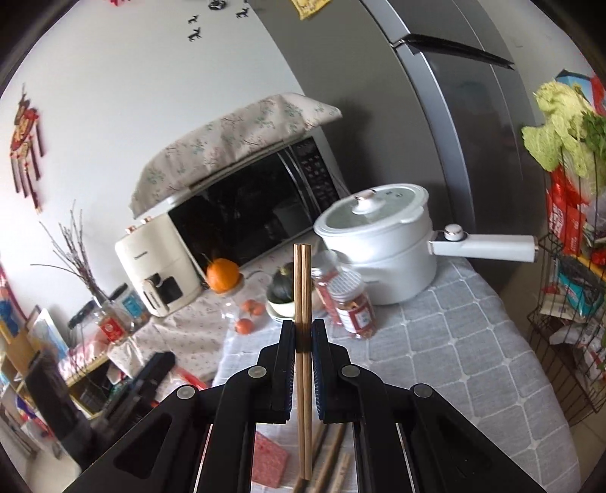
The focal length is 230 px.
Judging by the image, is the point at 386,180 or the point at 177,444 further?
the point at 386,180

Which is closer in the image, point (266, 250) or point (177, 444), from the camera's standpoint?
point (177, 444)

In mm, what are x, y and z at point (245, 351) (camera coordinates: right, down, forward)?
(-134, 193, 496)

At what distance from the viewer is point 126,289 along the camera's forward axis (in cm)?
61.7

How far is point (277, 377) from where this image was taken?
7.8cm

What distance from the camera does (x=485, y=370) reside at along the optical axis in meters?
0.228

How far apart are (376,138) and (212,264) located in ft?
1.888

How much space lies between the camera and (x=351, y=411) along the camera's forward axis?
65mm

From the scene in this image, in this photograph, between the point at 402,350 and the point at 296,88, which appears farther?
the point at 296,88

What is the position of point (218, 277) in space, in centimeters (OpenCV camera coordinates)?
(-18.9, 2.3, 48.9)

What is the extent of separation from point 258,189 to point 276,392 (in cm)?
56.6

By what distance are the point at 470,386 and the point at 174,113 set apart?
44.87 inches

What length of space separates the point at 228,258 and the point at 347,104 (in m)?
0.600

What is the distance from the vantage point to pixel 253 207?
584 millimetres

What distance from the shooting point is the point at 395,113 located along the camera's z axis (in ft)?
1.537

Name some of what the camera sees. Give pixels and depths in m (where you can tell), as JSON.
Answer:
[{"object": "long handle", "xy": [495, 247], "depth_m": 0.280}, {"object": "grey quilted tablecloth", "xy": [454, 341], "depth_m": 0.296}, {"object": "red-filled clear jar", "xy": [354, 303]}]

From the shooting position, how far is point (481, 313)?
0.304 m

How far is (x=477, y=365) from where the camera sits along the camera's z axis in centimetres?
24.3
